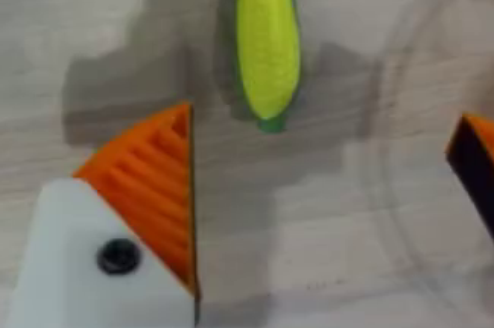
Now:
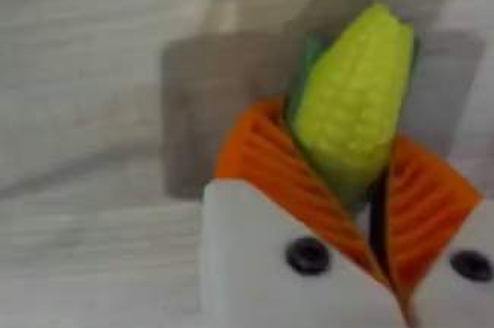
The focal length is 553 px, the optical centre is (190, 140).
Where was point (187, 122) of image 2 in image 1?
[184, 45]
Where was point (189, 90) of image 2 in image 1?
[184, 22]
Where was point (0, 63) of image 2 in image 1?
[70, 2]
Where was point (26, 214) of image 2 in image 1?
[75, 117]
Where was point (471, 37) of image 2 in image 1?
out of view
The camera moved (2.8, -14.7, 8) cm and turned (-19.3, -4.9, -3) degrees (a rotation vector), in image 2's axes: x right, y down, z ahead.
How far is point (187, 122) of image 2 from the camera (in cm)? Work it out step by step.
Match in image 1: (184, 45)
Lens distortion: small
With the camera's turn undone = (184, 45) rotated by (19.3, 4.9, 3) degrees = (245, -167)
Shift in y = -167 − 122 = -289 px
Pixels from centre = -167 − 140 = -307 px
Depth = (focal length × move down − pixels from centre × move ahead) / shift = (553 × (-14.7) − (-307) × 8) / (-289) = (-8129.1 − (-2456)) / (-289) = -5673.1 / (-289) = 19.6 cm
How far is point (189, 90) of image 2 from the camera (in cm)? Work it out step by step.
Match in image 1: (184, 22)
Lens distortion: small
With the camera's turn undone = (184, 22) rotated by (19.3, 4.9, 3) degrees = (247, -197)
Shift in y = -197 − 90 = -287 px
Pixels from centre = -197 − 140 = -337 px
Depth = (focal length × move down − pixels from centre × move ahead) / shift = (553 × (-14.7) − (-337) × 8) / (-287) = (-8129.1 − (-2696)) / (-287) = -5433.1 / (-287) = 18.9 cm
